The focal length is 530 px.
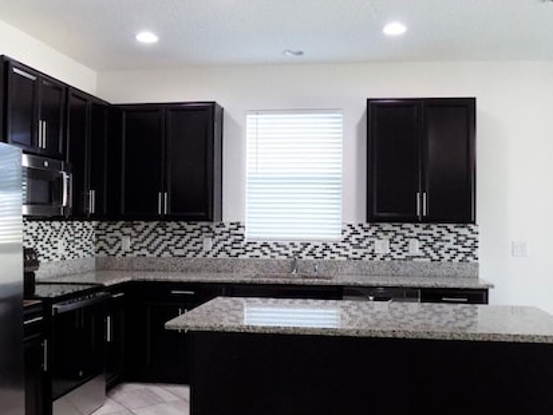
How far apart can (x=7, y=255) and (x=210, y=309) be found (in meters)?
1.11

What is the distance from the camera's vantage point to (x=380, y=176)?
444cm

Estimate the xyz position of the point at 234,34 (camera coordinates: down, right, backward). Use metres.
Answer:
(-1.32, -0.31, -4.02)

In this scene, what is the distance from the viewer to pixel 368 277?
14.7 ft

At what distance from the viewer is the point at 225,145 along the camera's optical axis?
500 centimetres

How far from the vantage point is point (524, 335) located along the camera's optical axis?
86.3 inches

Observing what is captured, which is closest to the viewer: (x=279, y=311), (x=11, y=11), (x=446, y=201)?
(x=279, y=311)

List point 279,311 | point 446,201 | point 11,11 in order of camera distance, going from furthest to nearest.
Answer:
point 446,201
point 11,11
point 279,311

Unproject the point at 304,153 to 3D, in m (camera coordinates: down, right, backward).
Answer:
(-0.51, 0.26, -4.93)

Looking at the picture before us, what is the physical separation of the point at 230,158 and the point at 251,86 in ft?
2.31

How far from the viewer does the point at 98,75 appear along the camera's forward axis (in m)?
5.20

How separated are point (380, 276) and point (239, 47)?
2.29 m

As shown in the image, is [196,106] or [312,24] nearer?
[312,24]

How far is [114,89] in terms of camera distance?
5.18m

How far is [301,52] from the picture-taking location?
450 centimetres

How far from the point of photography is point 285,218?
492 cm

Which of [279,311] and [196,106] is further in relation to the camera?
[196,106]

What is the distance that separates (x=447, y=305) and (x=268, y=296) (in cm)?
172

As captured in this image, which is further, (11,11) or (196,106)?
(196,106)

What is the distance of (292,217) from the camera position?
4.91 m

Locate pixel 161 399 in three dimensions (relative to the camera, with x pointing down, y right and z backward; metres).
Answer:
(1.50, -0.89, -4.09)

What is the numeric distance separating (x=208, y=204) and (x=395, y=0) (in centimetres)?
225

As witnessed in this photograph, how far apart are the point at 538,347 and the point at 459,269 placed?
231 centimetres
